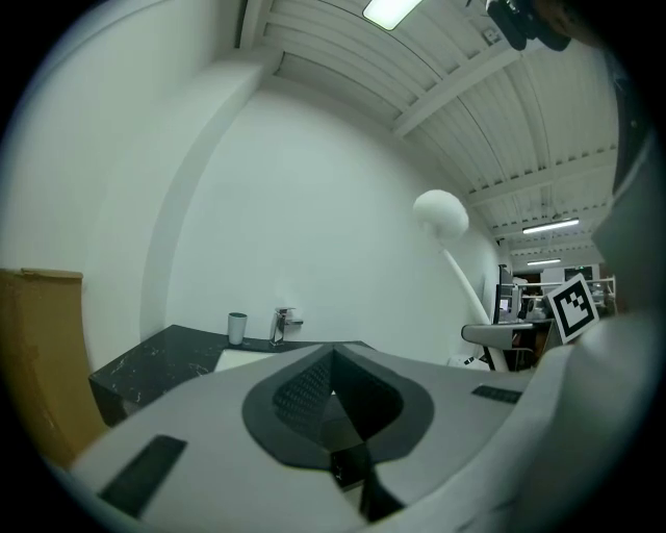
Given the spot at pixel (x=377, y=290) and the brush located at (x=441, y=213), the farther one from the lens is the spot at pixel (x=377, y=290).
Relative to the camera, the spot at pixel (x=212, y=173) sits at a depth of 62 cm.
